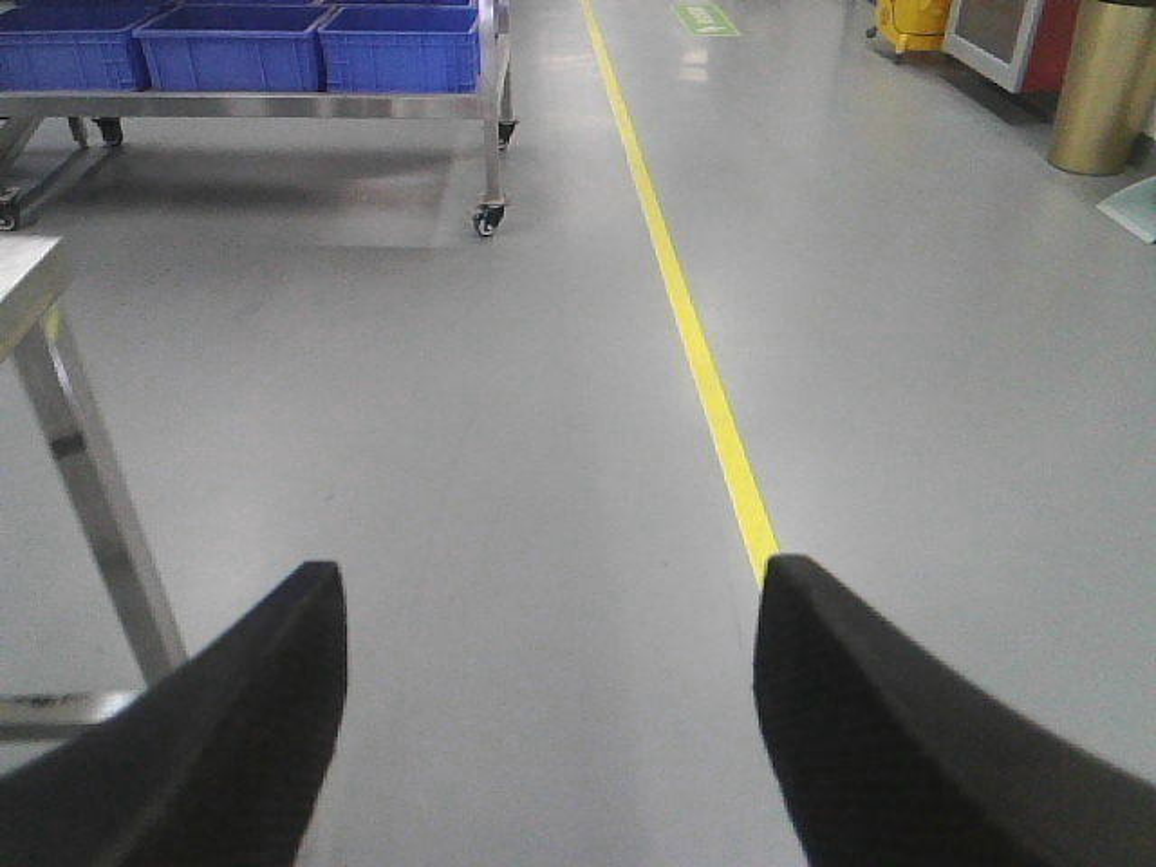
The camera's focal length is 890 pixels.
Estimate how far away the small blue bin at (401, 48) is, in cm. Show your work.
Real size ≈ 41.0 cm
Opposite edges: (322, 48), (477, 48)
Size in pixels = 477 - 322 = 155 px
Depth = focal length * real size / size in pixels = 890 * 41.0 / 155 = 235.4 cm
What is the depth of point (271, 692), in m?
0.09
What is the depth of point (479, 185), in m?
2.91
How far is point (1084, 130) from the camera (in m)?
2.98
